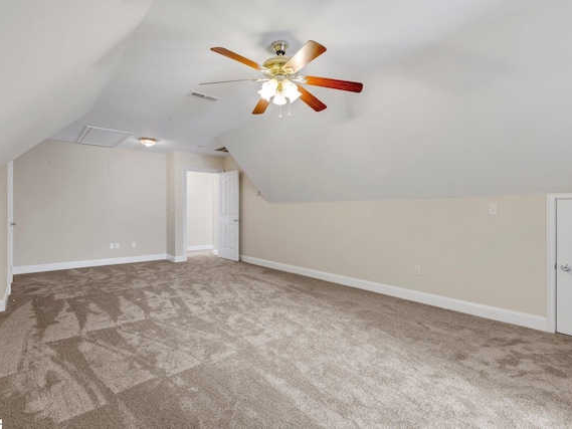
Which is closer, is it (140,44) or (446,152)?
(140,44)

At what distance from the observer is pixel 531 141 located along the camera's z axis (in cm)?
259

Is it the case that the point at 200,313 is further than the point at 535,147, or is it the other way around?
the point at 200,313

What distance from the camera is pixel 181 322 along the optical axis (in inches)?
126

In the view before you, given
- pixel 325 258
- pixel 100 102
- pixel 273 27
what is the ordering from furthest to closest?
pixel 325 258
pixel 100 102
pixel 273 27

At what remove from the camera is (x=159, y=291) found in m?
4.41

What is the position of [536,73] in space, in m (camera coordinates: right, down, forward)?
(1.95, -1.10, 2.20)

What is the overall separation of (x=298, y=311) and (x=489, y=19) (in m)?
3.27

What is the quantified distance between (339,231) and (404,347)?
2.59 m

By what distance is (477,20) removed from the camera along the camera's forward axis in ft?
7.08

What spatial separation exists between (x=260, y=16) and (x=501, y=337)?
3.54 meters

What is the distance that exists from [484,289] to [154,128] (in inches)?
215

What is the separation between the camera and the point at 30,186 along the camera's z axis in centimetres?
592

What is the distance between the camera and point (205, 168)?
7540 millimetres

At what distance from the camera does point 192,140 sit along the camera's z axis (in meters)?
5.94

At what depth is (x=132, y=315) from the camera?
3.39 meters

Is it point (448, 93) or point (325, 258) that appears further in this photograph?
point (325, 258)

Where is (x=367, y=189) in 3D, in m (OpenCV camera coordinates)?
(1.23, -0.38, 4.34)

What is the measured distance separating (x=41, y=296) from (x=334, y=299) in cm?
413

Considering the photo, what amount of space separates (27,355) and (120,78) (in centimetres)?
280

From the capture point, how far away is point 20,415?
1.72 metres

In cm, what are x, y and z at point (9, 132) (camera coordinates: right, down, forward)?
(-227, -68, 246)

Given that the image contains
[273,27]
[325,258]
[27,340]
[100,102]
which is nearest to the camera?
[273,27]
